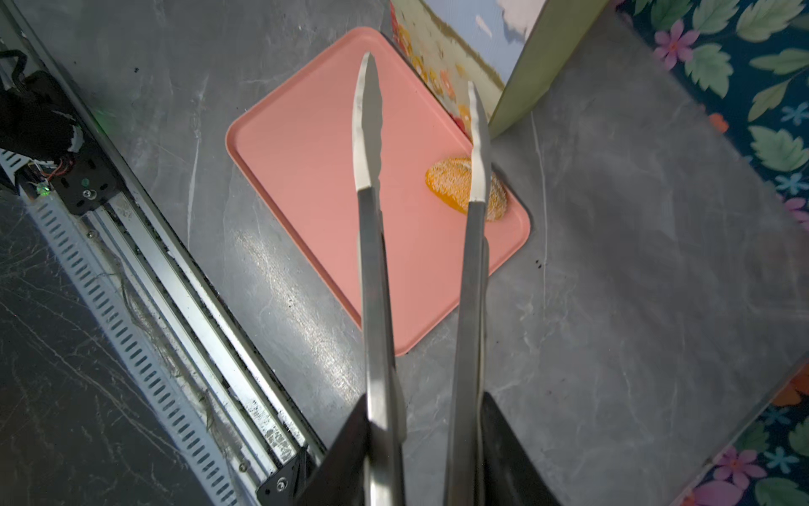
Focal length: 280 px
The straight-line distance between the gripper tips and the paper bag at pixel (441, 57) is 36 cm.
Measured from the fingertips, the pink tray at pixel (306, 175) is 38 cm away.
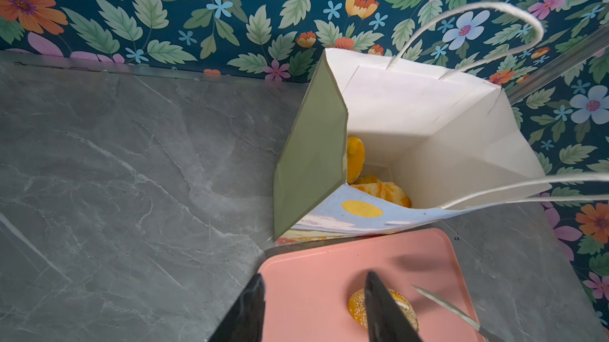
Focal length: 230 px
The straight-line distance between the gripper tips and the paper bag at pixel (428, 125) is 29 cm.
